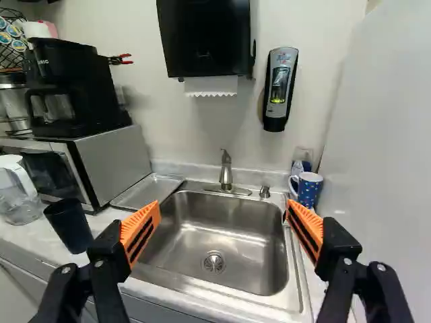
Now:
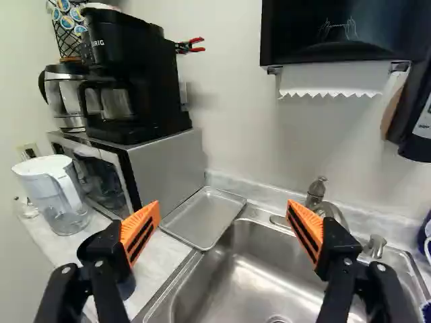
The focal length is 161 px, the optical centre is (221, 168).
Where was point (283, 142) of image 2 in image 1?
[204, 130]
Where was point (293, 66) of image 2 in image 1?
[188, 78]
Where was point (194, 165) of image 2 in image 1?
[138, 155]
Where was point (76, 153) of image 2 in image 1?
[23, 151]
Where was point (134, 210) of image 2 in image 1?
[86, 189]
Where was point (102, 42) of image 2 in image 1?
[46, 61]
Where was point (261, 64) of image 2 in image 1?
[169, 76]
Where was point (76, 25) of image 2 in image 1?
[13, 40]
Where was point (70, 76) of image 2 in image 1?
[11, 85]
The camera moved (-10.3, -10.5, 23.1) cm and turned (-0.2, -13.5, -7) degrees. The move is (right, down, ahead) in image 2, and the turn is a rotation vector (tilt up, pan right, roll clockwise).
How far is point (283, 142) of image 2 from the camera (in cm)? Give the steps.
Match in image 1: (204, 130)
Lens distortion: small
Without the rotation = (204, 130) rotated by (0.2, 13.5, 7) degrees = (247, 130)
Parallax in x = 247 − 283 = -36 px
Pixels from centre = 247 − 221 = 26 px
Depth = (focal length × move right − pixels from centre × move ahead) ÷ parallax = (161 × (-10.3) − 26 × 23.1) ÷ (-36) = (-1658.3 − 600.6) ÷ (-36) = -2258.9 ÷ (-36) = 62.7 cm
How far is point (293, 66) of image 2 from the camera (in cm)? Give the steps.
Match in image 1: (188, 78)
Lens distortion: small
Without the rotation = (188, 78) rotated by (0.2, 13.5, 7) degrees = (237, 77)
Parallax in x = 237 − 293 = -56 px
Pixels from centre = 237 − 221 = 16 px
Depth = (focal length × move right − pixels from centre × move ahead) ÷ parallax = (161 × (-10.3) − 16 × 23.1) ÷ (-56) = (-1658.3 − 369.6) ÷ (-56) = -2027.9 ÷ (-56) = 36.2 cm
